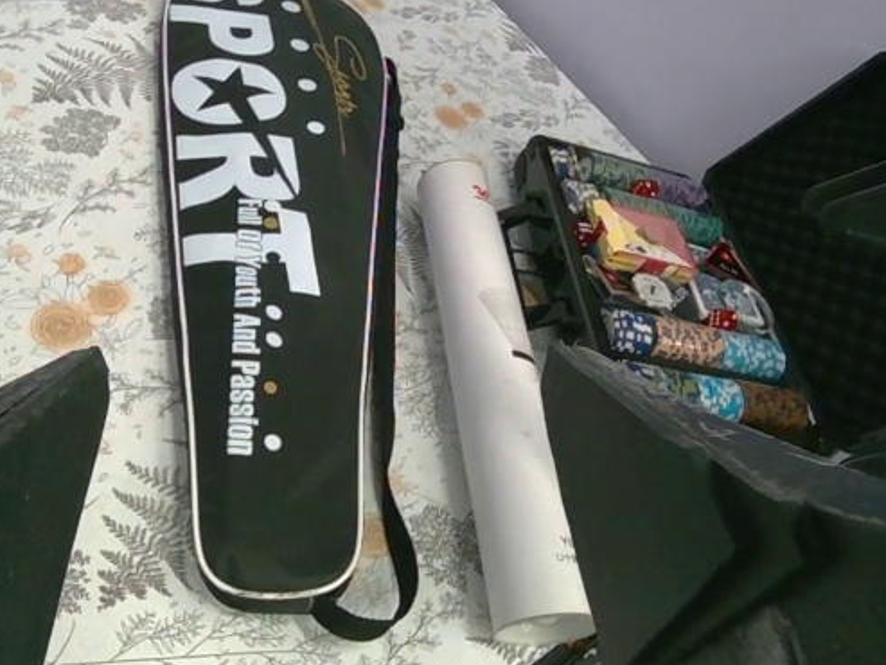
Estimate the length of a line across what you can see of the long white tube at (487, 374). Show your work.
Actual span ≈ 39.0 cm
Endpoints: (441, 162), (546, 643)
Span in pixels = √((546 - 441)² + (643 - 162)²) = 492 px
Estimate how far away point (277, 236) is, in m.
0.600
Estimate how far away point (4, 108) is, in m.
0.640
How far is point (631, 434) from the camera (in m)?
0.105
